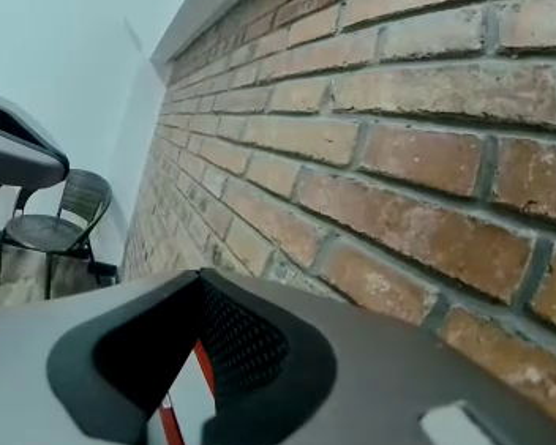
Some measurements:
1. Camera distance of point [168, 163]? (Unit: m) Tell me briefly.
The distance from the camera to point [168, 163] is 0.784 metres.
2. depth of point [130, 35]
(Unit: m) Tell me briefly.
The picture puts point [130, 35] at a depth of 0.889 metres.
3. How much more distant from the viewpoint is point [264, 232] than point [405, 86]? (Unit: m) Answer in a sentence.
Point [264, 232] sits deeper in the scene than point [405, 86], by 0.141 metres.
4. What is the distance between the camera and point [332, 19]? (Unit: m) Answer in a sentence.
Relative to the camera, point [332, 19] sits at a depth of 0.262 metres.
